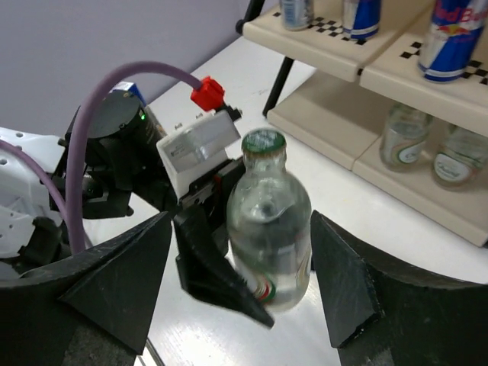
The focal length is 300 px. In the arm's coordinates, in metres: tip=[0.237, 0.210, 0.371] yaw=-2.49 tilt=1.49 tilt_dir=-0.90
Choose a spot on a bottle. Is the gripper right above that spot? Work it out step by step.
Bottle: at (268, 206)
Going straight down, the gripper lands at: (273, 276)
Error right in the picture ≈ 0.008 m
Error up in the picture ≈ 0.028 m
Picture right, in the arm's axes = (cos(yaw), sin(yaw)) = (cos(-2.49), sin(-2.49)) = (-0.795, -0.606)
Picture up, in the arm's axes = (-sin(yaw), cos(yaw)) = (0.606, -0.795)
Move = error right × picture right + error up × picture up = 0.008 × (-0.795, -0.606) + 0.028 × (0.606, -0.795) = (0.011, -0.027) m
Target = tip + move = (0.237, 0.210) + (0.011, -0.027) = (0.248, 0.183) m
Distance to move = √(0.011² + (-0.027)²) = 0.029 m
Lined up (within 0.02 m)? 0.029 ≥ 0.02, so no
